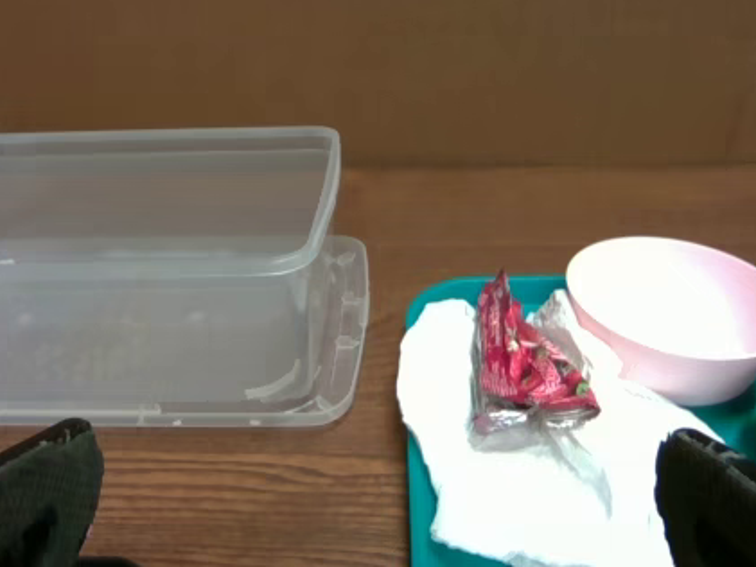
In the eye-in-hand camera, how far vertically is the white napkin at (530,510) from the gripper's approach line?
Down: 0.141 m
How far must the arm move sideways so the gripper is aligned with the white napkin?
Right: 0.064 m
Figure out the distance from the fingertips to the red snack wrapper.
0.221 m
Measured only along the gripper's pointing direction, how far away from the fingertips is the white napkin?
0.105 m
